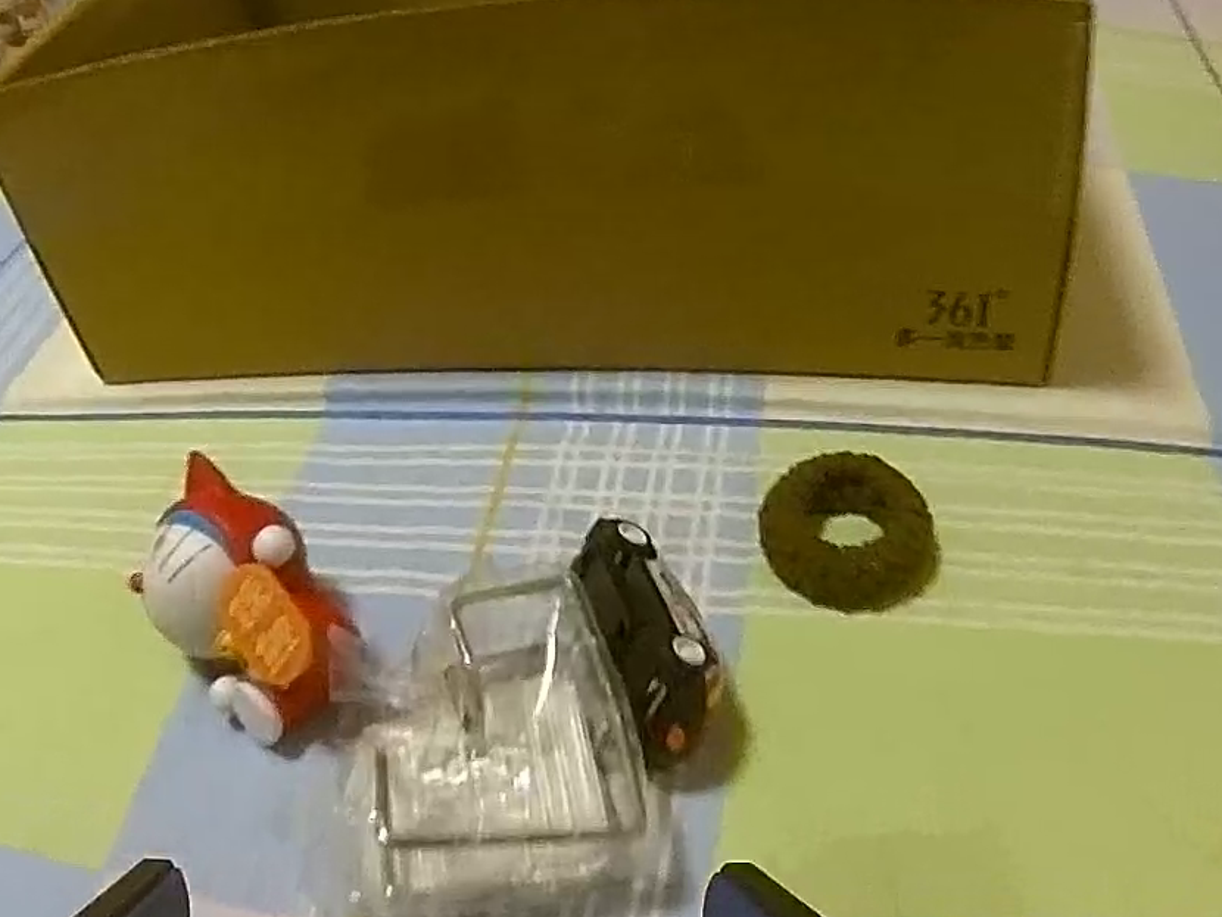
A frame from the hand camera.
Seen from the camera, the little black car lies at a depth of 0.243m.
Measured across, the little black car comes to 0.022m.
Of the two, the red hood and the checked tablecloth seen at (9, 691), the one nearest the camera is the red hood.
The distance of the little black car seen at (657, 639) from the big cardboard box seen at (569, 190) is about 0.134m.
